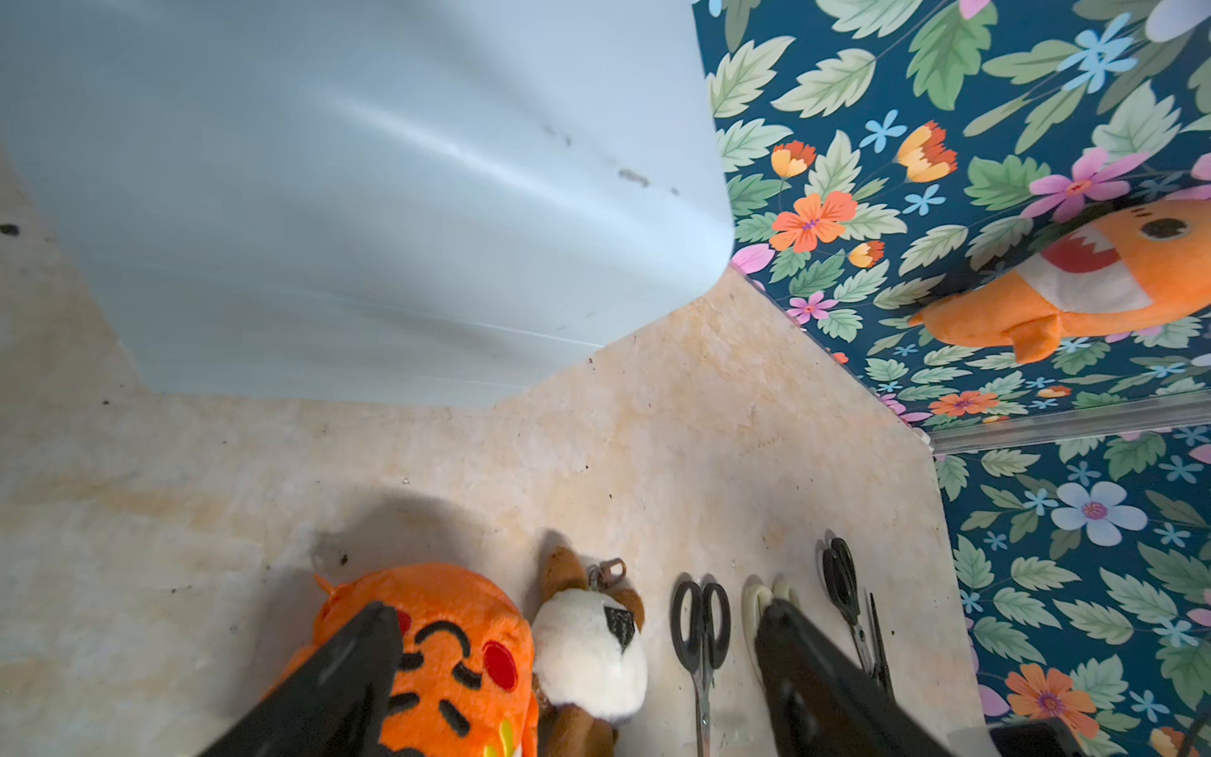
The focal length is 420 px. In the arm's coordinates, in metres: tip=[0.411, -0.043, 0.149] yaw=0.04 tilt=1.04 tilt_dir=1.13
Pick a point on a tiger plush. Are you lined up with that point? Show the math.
Tiger plush: at (453, 648)
Where the gripper would land if lowered vertically: (446, 602)
Gap right in the picture ≈ 0.002 m
Gap up in the picture ≈ -0.013 m
Picture right, in the arm's axes = (cos(yaw), sin(yaw)) = (cos(0.04), sin(0.04)) = (0.999, 0.040)
Picture up, in the arm's axes = (-sin(yaw), cos(yaw)) = (-0.040, 0.999)
Move = gap right × picture right + gap up × picture up = 0.002 × (0.999, 0.040) + (-0.013) × (-0.040, 0.999) = (0.003, -0.013) m
Goal = tip + move = (0.411, -0.043) + (0.003, -0.013) = (0.414, -0.056) m
Distance to move = √(0.003² + (-0.013)²) = 0.013 m
Lined up (within 0.02 m)? 0.013 < 0.02, so yes
